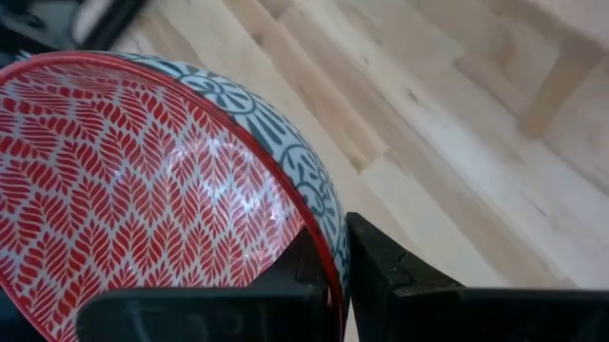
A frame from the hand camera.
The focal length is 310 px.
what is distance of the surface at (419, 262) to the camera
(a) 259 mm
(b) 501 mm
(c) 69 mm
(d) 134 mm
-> (c)
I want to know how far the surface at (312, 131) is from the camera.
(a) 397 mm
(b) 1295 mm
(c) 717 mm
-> (a)
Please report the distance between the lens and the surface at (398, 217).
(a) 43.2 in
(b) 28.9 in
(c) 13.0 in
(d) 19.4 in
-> (c)
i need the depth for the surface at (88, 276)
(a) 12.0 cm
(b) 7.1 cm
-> (a)
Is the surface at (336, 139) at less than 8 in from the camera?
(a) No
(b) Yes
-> (a)
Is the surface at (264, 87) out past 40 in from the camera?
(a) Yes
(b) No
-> (b)
